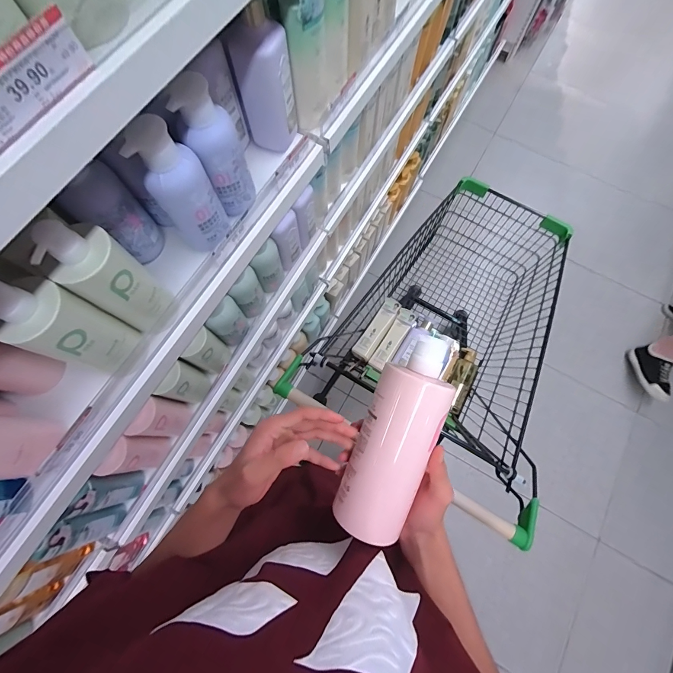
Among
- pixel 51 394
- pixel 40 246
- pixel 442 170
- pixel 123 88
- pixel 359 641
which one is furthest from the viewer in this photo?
pixel 442 170

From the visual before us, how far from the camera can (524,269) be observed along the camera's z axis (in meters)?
1.125

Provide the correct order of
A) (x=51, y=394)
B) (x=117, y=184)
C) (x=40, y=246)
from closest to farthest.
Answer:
(x=40, y=246), (x=117, y=184), (x=51, y=394)

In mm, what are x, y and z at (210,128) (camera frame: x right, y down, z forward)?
(-171, -283, 458)

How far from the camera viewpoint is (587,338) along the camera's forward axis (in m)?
1.619

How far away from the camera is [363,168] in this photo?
1005mm

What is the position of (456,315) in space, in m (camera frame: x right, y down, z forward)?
(0.442, -0.079, 1.245)

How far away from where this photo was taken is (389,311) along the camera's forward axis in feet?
3.640

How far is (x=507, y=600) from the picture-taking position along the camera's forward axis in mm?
1349

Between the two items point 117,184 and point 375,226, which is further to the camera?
point 375,226

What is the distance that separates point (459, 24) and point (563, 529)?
1968 millimetres

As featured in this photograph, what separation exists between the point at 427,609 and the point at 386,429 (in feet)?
0.615

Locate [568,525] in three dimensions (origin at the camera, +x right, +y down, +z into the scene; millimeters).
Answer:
(970, 790, 1406)

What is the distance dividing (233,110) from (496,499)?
5.209 ft

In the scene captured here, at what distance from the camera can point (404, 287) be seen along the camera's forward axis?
123.3 cm

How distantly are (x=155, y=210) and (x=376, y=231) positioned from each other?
1.051m

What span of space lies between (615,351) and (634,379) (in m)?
0.147

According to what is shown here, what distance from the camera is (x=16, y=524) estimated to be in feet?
1.462

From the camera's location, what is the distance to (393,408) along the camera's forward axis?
1.146 feet

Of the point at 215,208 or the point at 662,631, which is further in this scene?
the point at 662,631

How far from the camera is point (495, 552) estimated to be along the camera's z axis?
1403 millimetres

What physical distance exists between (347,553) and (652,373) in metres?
1.780

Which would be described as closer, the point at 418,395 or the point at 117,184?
the point at 418,395
